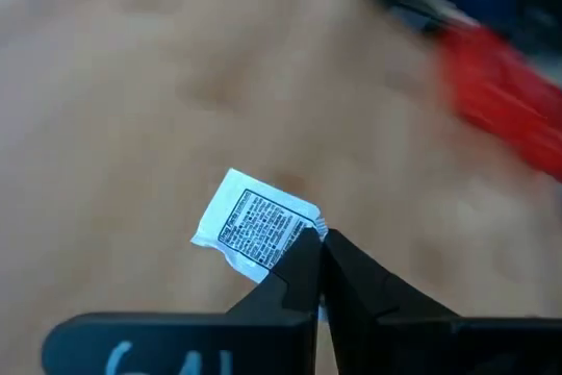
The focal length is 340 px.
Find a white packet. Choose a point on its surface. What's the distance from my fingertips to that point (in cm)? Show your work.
Where the fingertips would meet: pixel (325, 250), depth ≈ 11.0 cm
White packet: pixel (255, 219), depth ≈ 11.1 cm
Ahead = object depth - fingertip depth = 11.1 - 11.0 = 0.1 cm
Right of the fingertips ≈ -2.3 cm
Down from the fingertips ≈ -1.0 cm
Straight-line distance = sqrt(ahead^2 + right^2 + down^2) = sqrt(0.1^2 + (-2.3)^2 + (-1.0)^2) = 2.5 cm
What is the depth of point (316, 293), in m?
0.068
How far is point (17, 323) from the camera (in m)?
0.138
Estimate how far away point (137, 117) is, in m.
0.207
